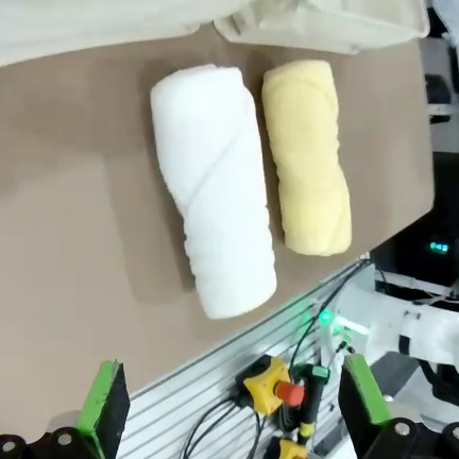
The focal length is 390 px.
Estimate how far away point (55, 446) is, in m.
0.093
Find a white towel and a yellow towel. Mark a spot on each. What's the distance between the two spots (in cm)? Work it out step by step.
White towel: at (208, 146), depth ≈ 28.9 cm
Yellow towel: at (298, 90), depth ≈ 35.2 cm
Offset across the image ≈ 11.6 cm
Depth offset = 35.2 - 28.9 = 6.3 cm
Total distance = √(offset across the image² + depth offset²) = √(11.6² + 6.3²) = 13.2 cm
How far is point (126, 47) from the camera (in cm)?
29.2
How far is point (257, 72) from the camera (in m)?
0.393
